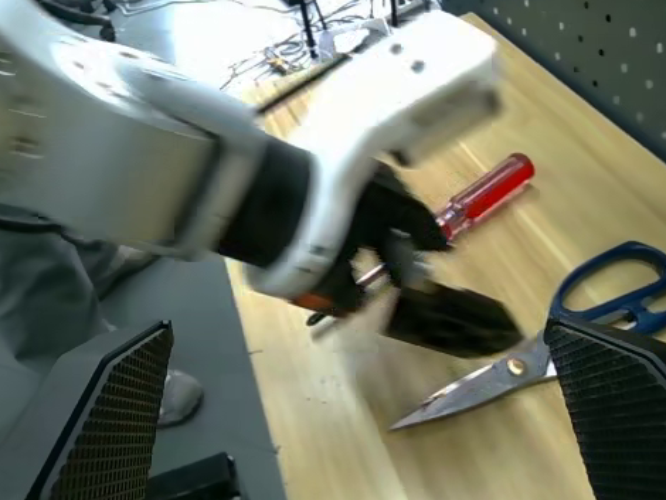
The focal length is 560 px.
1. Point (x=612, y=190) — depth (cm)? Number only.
38.5
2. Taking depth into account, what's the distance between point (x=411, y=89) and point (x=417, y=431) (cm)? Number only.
17.1
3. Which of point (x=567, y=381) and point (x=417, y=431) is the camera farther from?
point (x=417, y=431)
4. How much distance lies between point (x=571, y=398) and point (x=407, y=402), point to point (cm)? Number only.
20.4
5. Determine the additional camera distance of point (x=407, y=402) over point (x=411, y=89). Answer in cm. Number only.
9.5
